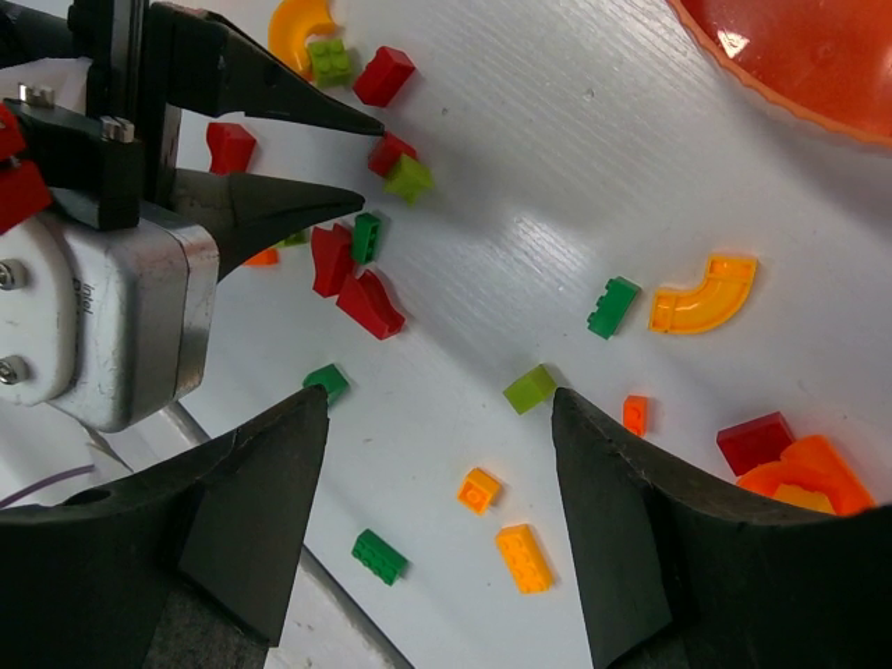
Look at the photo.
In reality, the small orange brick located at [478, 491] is 17 mm wide.
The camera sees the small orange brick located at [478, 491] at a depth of 269 mm.
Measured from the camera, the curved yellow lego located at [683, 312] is 204 mm away.
